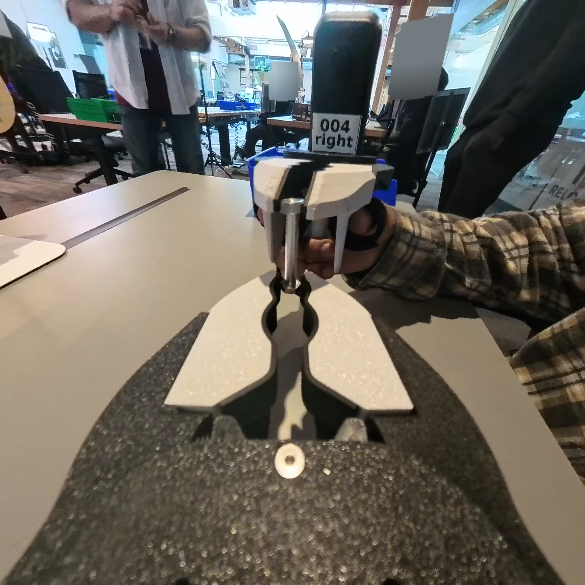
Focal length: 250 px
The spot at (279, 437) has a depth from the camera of 18.1 cm.
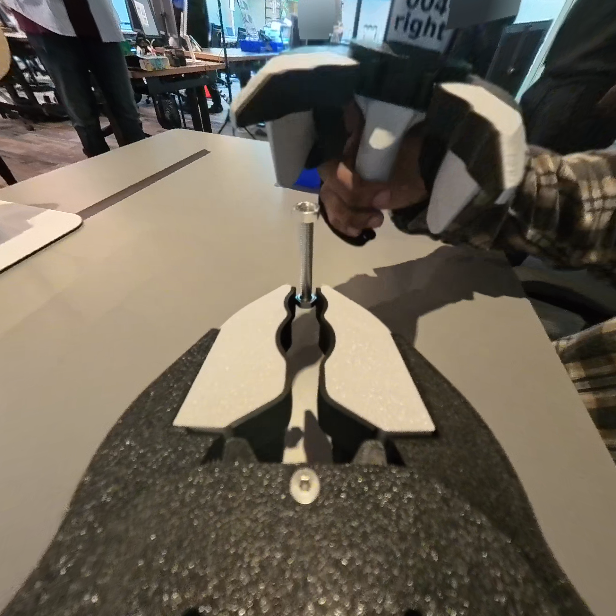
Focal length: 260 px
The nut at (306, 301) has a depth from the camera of 12.6 cm.
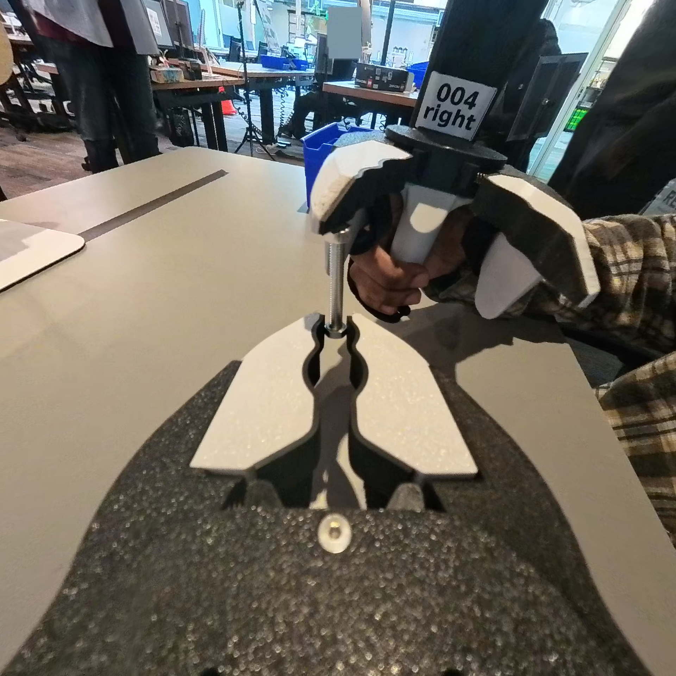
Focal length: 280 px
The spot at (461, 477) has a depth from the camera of 6.3 cm.
